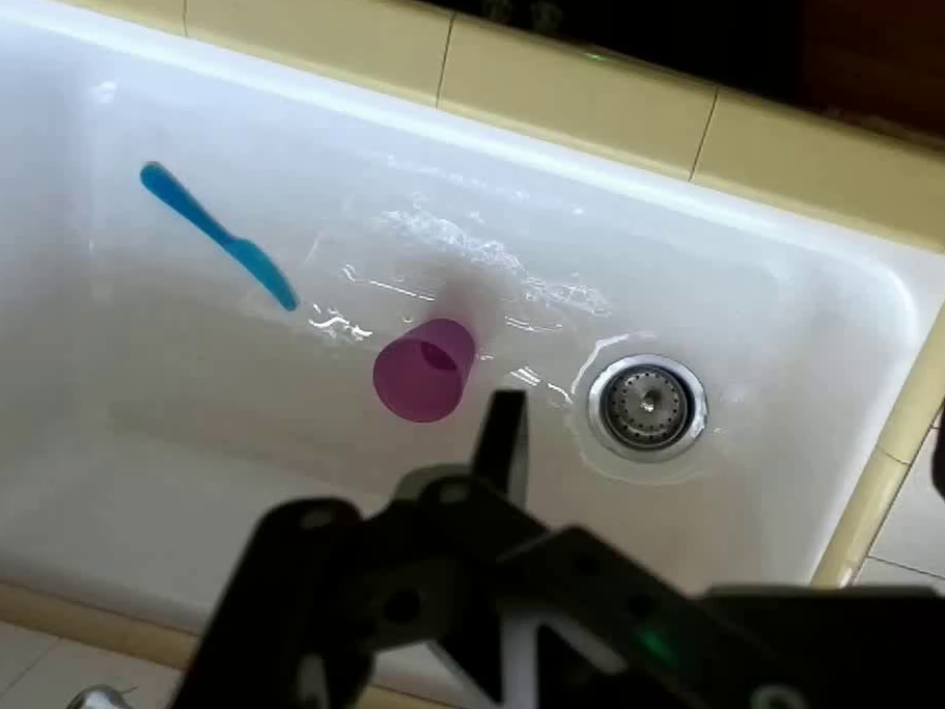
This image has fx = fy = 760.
**Question:** Is the purple cup at (424, 362) wider than a width of 0.13 m? (Y/N)
**Answer:** N

**Question:** To put the purple cup at (424, 362) where the metal drain at (645, 396) is, should it go right or left in the photo?
**Answer:** right

**Question:** Please say whether the metal drain at (645, 396) is too wide for gripper fingers that open to 0.3 m. (Y/N)
**Answer:** N

